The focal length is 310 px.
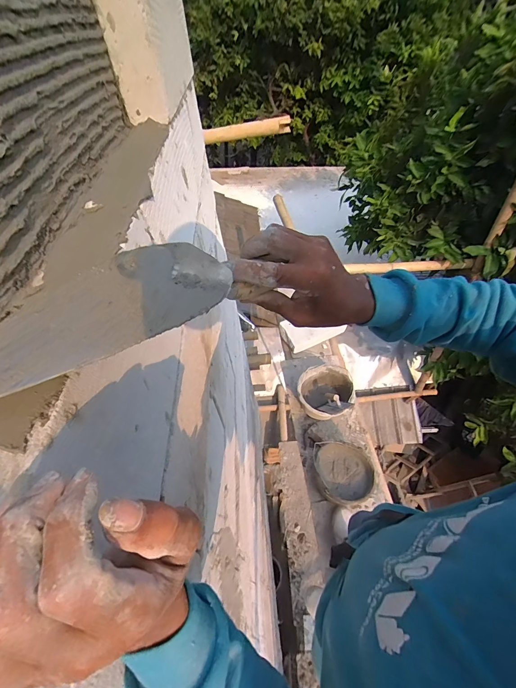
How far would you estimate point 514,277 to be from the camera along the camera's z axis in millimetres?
2118

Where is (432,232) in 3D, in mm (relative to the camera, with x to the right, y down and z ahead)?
(1361, -872, 2434)

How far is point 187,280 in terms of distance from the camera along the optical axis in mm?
213

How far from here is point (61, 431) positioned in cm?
19.2

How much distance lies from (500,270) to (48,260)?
8.669ft

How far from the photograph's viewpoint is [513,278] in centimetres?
213.0

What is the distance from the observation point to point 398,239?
2523mm

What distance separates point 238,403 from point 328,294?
1.085m

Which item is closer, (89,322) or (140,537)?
(140,537)

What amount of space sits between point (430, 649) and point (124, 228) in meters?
0.413

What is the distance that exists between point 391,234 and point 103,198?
263.3 cm

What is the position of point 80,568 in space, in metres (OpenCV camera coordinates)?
(-0.066, 0.084, 0.116)

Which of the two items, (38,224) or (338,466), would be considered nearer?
(38,224)

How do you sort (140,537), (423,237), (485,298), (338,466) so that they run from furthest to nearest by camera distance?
(423,237), (338,466), (485,298), (140,537)

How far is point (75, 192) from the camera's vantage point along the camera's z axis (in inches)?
14.65

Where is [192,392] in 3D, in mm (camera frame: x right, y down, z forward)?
(-110, 82, 528)

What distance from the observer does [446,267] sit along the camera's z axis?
2.389m

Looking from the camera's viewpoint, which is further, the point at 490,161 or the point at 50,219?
the point at 490,161

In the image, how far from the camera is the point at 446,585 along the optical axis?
20.9cm

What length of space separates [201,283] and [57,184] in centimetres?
25.6

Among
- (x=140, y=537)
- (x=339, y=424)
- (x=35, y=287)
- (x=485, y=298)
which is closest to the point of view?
(x=140, y=537)

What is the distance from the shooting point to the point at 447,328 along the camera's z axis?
35.0 cm

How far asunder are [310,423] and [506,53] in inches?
90.23
